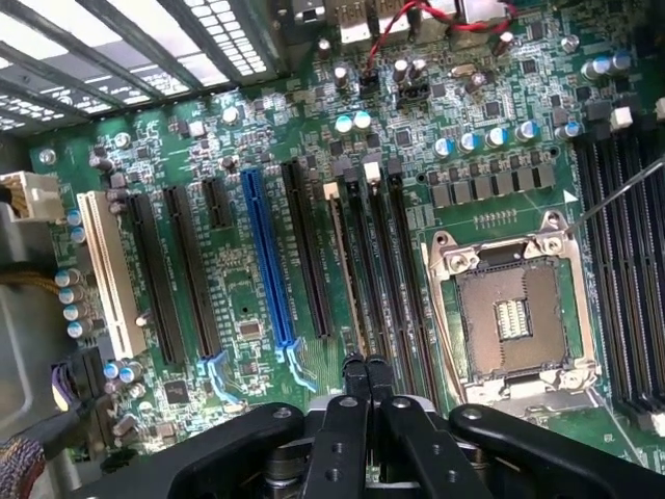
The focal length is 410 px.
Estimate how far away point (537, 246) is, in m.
0.205
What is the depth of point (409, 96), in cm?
19.6
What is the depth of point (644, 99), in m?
0.198
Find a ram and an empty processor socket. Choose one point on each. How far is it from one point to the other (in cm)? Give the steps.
Ram: at (345, 270), depth: about 20.9 cm
Empty processor socket: at (511, 312), depth: about 20.9 cm
Difference across the image: about 8.8 cm
Depth difference = 20.9 - 20.9 = 0.0 cm
Straight-line distance = sqrt(difference across the image^2 + depth difference^2) = sqrt(8.8^2 + 0.0^2) = 8.8 cm
